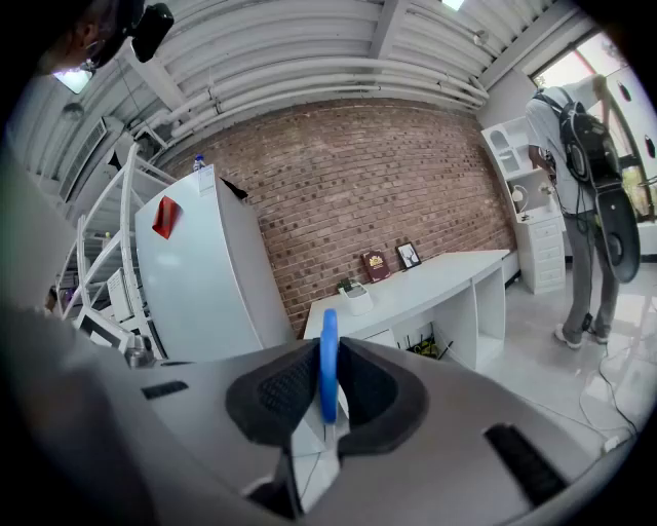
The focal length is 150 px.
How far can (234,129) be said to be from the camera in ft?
3.621

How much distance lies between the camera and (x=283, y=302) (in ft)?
3.677

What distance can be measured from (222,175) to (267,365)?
5.227 feet

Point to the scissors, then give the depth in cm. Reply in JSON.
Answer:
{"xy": [329, 363], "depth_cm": 9.3}

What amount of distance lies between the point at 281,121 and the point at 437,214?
172.2 centimetres

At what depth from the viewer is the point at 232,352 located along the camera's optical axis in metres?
0.478

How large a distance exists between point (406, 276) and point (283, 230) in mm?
928

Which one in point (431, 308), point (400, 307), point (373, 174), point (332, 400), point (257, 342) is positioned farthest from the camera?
point (373, 174)

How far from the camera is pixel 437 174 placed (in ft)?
4.170

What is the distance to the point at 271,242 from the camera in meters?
1.119

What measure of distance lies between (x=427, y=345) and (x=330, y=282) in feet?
3.308

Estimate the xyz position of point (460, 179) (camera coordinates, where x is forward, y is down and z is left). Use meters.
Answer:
(1.302, -0.920, -1.447)

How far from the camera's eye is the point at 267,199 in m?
1.122

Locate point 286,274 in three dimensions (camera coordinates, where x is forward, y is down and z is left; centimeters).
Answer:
(112.5, 9.6, 32.1)

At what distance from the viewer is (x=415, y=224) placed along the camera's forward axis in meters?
1.227

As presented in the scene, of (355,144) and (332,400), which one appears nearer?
(332,400)

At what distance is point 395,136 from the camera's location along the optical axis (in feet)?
4.069

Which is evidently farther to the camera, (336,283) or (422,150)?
(422,150)
